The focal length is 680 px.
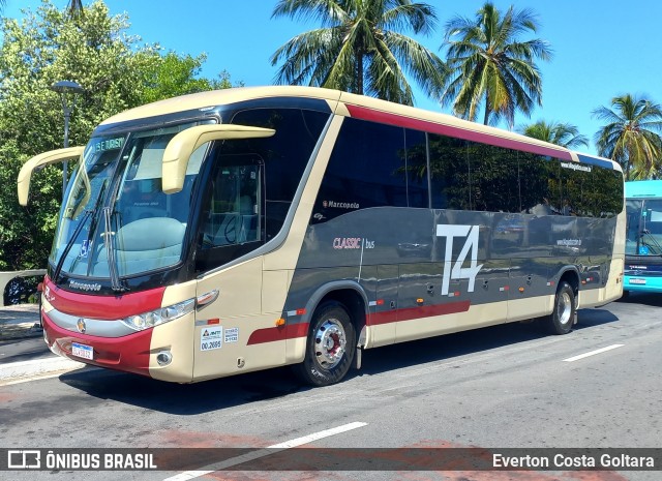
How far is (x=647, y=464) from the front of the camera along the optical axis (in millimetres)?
5562

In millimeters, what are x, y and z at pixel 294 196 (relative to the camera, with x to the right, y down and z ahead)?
(-405, -491, 7543)

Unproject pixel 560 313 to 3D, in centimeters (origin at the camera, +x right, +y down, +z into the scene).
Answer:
(447, 143, 1332)

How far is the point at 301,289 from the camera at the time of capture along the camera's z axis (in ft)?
25.1

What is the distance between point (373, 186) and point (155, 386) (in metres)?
3.60

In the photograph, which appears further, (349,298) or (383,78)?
(383,78)

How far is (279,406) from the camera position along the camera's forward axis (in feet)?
23.8

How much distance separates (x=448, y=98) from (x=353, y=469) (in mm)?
26850

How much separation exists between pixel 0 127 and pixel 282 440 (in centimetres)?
2090

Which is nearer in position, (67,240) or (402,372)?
(67,240)

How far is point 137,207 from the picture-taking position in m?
6.90

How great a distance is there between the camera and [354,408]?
7.18 metres

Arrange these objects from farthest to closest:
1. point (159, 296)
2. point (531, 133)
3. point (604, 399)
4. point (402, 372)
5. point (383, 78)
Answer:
point (531, 133)
point (383, 78)
point (402, 372)
point (604, 399)
point (159, 296)

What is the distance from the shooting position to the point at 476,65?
2920 cm

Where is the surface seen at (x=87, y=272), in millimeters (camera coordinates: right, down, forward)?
(-2494, 328, 6996)

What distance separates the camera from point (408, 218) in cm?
921

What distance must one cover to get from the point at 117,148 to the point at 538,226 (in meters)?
7.79

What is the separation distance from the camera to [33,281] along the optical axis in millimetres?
19516

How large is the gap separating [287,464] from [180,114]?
150 inches

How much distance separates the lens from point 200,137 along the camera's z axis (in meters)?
6.24

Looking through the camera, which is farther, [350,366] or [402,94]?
[402,94]

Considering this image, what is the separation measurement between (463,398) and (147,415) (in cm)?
344

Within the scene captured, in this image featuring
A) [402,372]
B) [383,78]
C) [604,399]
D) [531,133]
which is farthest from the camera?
[531,133]
